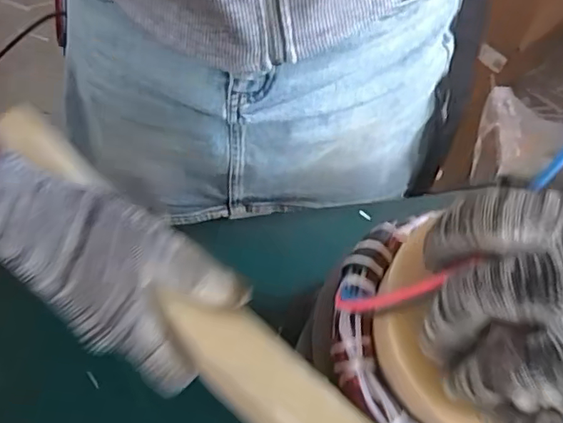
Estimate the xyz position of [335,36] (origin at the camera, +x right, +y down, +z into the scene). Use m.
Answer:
(0.035, -0.124, 0.393)

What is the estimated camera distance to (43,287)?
0.245m

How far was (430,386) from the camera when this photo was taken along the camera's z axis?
223 mm

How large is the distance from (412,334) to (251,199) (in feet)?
1.246

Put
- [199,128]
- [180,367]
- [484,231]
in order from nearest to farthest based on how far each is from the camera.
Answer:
[484,231]
[180,367]
[199,128]

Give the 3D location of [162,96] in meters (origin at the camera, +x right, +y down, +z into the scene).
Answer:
(-0.105, -0.099, 0.454)

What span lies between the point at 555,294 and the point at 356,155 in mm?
379

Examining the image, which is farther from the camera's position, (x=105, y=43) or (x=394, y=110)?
(x=394, y=110)

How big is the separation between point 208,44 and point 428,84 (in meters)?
0.238

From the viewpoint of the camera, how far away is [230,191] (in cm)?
57.3

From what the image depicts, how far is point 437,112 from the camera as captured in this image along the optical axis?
0.570 meters

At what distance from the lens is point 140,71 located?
1.436 ft

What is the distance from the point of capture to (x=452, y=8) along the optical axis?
0.462m

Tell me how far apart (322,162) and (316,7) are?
20.0 centimetres

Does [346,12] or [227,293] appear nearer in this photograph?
[227,293]

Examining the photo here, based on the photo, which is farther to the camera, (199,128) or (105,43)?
(199,128)

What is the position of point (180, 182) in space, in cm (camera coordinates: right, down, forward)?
(-11.0, -3.0, 55.9)

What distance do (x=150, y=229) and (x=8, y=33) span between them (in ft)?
5.216

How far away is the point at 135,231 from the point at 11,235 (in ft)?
0.193

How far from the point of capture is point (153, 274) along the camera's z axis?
248 millimetres

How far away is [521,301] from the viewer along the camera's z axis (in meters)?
0.179

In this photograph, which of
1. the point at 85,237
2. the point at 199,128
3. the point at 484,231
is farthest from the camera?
the point at 199,128

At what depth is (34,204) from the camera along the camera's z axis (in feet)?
0.775
